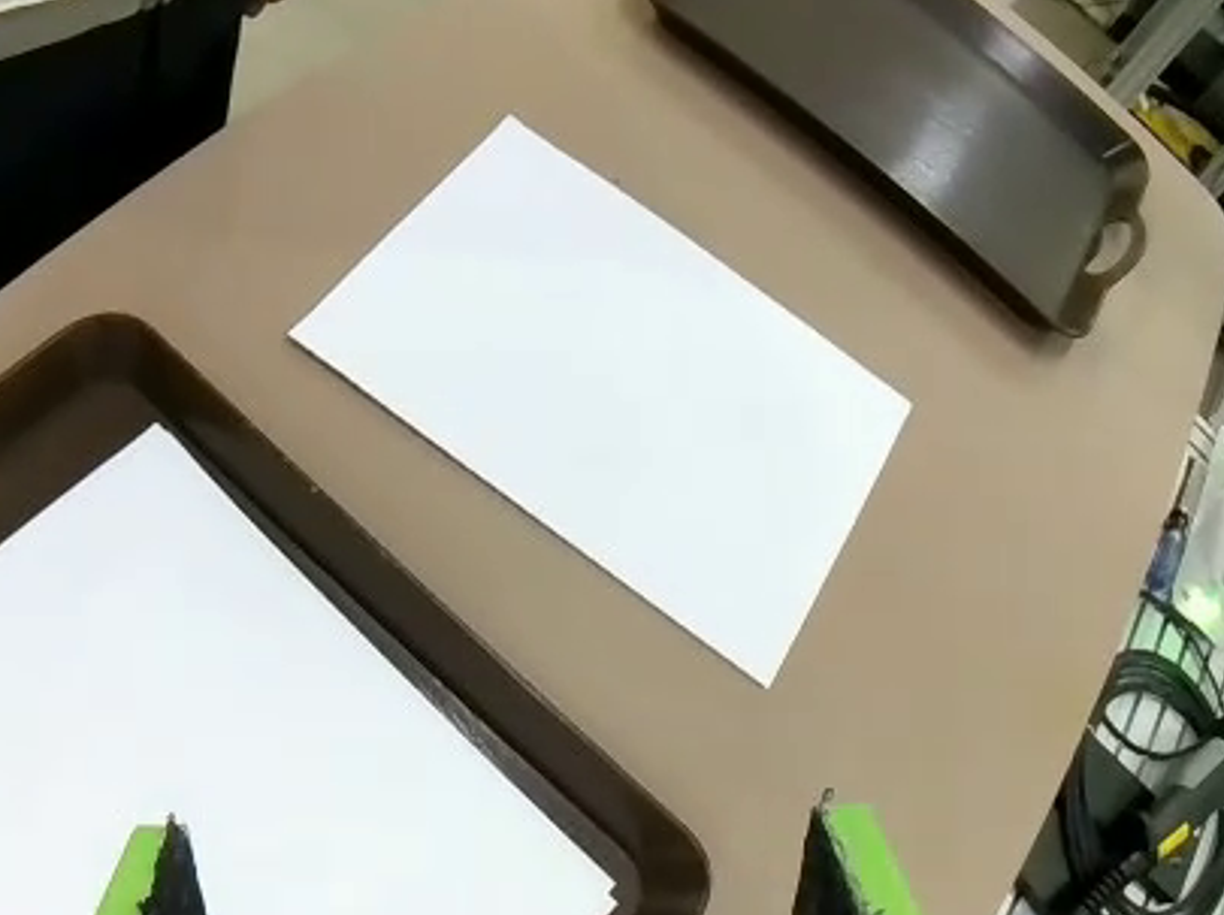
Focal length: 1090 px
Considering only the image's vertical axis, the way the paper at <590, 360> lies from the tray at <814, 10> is down.
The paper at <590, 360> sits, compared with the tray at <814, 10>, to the left in the photo.
